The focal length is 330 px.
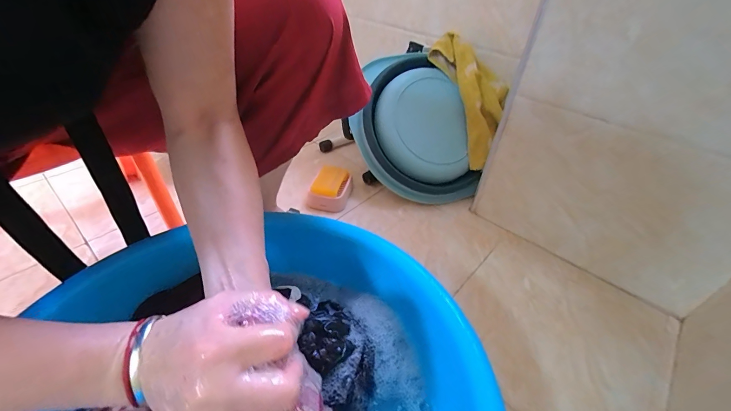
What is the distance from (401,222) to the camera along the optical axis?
0.752 metres

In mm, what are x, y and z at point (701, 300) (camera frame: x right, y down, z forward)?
(557, 158, 556)

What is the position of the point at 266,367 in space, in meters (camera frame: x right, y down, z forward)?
(-0.063, 0.103, 0.210)

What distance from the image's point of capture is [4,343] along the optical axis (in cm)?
19.6

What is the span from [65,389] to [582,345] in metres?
0.649

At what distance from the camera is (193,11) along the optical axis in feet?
0.743

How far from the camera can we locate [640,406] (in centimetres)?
47.7

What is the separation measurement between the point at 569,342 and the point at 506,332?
10.1cm

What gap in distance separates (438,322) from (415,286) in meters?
0.051

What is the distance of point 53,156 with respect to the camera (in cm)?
43.4

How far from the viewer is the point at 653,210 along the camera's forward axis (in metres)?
0.578

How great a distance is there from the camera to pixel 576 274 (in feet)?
2.151

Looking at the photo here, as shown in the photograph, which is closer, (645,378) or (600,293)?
(645,378)

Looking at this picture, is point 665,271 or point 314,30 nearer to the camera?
point 314,30

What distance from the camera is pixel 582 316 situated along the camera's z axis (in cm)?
58.4

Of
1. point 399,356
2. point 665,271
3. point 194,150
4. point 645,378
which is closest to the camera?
point 194,150

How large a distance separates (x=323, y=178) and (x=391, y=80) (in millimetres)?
275

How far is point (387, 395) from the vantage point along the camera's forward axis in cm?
39.8

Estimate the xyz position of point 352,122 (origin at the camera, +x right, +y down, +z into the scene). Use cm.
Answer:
(-3.1, -18.9, 75.7)

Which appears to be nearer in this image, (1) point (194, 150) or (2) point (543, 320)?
(1) point (194, 150)

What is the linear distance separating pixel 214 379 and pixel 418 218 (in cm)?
61.2

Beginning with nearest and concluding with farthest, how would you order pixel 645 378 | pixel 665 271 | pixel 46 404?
pixel 46 404, pixel 645 378, pixel 665 271

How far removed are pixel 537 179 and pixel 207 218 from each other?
59.6cm
